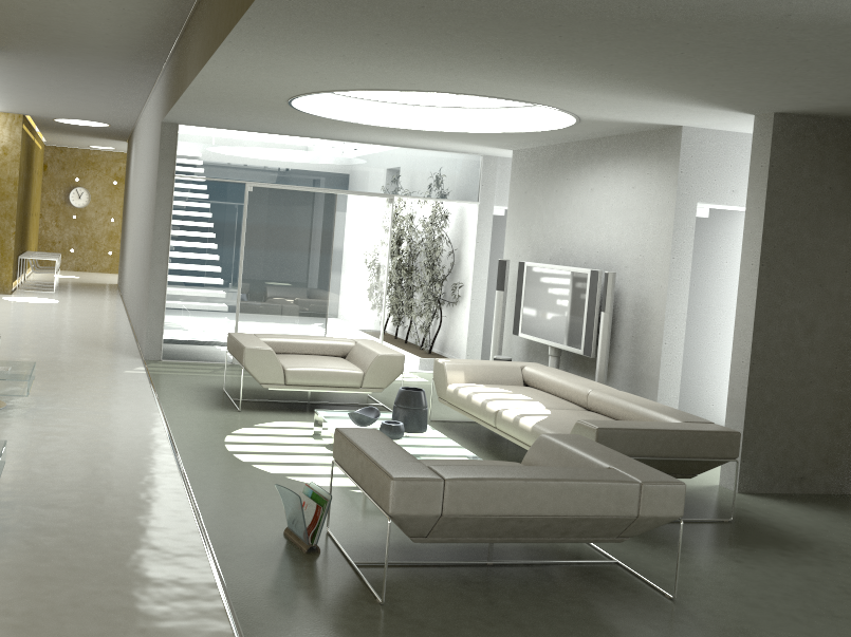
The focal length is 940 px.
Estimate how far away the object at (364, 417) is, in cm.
698.2
